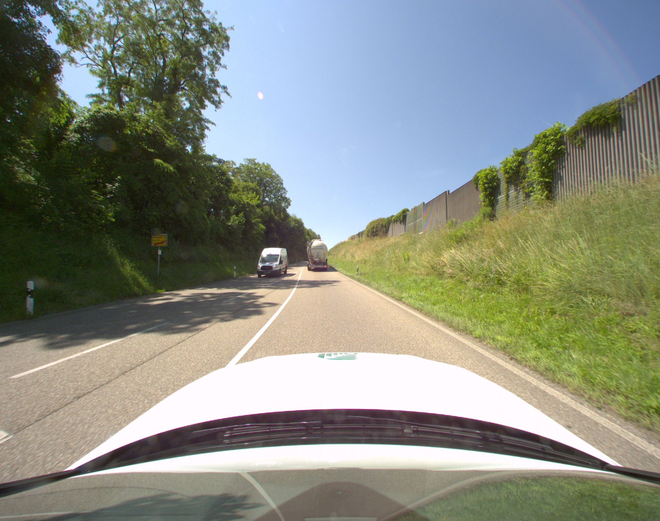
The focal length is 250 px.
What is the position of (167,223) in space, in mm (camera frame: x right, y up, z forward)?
(-12116, 2519, 17934)

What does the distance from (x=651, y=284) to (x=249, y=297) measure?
1124cm

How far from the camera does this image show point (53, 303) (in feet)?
27.6

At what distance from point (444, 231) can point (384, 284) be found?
266 inches

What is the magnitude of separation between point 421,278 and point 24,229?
17.6 m

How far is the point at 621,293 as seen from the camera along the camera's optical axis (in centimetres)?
457

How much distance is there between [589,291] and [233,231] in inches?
1099

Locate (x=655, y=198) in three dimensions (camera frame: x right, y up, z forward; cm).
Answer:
(743, 138, 572)

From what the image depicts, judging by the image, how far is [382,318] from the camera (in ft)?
21.1

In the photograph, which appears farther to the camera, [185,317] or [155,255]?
[155,255]

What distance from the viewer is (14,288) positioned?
7.90 metres

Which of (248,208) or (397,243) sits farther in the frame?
(248,208)

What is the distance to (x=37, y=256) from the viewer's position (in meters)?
9.21

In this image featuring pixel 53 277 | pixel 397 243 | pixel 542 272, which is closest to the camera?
pixel 542 272

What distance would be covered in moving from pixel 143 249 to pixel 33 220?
471 cm

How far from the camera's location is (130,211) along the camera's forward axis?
1533 cm

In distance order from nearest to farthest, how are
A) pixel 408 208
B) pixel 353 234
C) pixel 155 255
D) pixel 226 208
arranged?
pixel 155 255
pixel 226 208
pixel 408 208
pixel 353 234

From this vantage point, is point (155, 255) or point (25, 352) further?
point (155, 255)

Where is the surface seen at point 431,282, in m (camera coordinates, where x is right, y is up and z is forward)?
(4.39, -1.04, 11.14)

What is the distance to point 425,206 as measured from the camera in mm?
25956

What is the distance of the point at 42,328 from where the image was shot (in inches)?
257

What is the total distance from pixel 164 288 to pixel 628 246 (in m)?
17.6

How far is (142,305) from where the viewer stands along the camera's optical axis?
9.54 m
